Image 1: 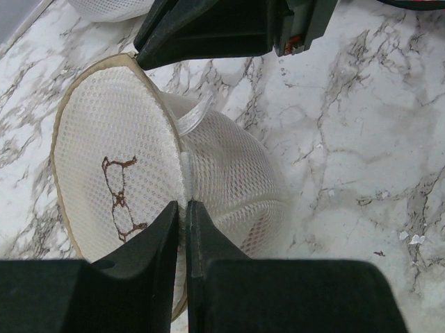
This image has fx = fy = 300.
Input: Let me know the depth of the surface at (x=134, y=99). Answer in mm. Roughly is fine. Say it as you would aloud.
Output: one hundred sixty-four millimetres
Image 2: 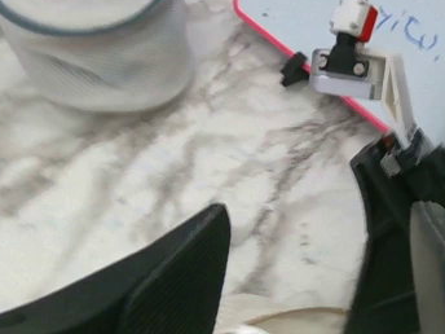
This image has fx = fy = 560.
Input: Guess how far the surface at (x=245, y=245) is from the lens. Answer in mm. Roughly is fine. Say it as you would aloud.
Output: four hundred ninety-four millimetres
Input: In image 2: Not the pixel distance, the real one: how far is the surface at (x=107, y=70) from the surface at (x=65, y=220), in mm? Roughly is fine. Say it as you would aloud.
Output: one hundred forty millimetres
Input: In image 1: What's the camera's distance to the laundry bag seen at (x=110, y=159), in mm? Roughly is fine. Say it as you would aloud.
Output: one hundred eighty millimetres
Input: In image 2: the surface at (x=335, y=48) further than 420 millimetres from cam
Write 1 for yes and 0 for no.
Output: 0
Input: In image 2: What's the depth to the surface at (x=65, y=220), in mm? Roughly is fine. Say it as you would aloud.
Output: five hundred twenty-seven millimetres
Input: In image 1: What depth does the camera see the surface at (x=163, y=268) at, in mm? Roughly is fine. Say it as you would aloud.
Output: sixty-eight millimetres
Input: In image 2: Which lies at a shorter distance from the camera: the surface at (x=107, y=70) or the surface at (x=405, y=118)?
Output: the surface at (x=405, y=118)
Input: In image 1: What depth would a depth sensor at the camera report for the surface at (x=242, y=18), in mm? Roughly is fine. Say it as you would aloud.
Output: one hundred fifty-five millimetres
